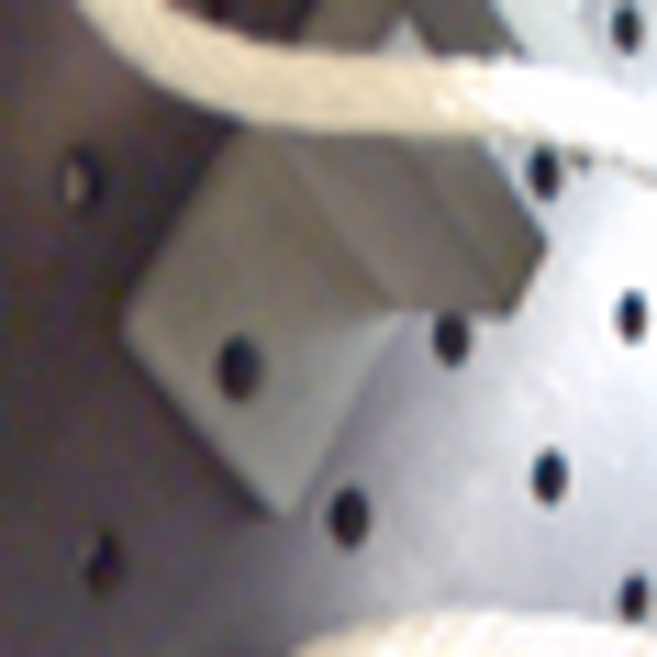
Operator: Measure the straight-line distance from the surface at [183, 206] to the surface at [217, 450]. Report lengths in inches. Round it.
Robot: About 1 inch.
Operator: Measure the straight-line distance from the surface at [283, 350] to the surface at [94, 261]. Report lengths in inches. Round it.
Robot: About 1 inch.
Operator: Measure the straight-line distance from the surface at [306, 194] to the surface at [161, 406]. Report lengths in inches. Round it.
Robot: About 1 inch.
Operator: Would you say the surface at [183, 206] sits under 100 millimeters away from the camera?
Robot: No.
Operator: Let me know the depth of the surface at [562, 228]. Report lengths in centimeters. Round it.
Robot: About 17 centimeters.
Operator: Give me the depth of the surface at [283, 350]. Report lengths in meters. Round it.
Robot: About 0.15 meters.
